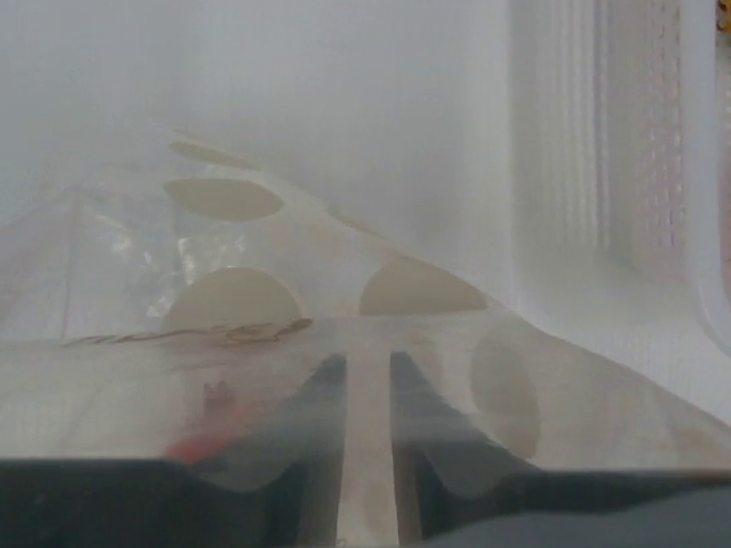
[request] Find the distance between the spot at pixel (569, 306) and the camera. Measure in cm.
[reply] 28.9 centimetres
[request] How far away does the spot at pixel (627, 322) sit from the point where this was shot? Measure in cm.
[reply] 29.2 centimetres
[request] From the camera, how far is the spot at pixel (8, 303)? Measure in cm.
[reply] 26.4 centimetres
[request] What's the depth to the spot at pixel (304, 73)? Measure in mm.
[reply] 284 millimetres
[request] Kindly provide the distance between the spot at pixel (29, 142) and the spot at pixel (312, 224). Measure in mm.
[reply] 150 millimetres
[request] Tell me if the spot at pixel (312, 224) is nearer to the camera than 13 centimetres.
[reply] no
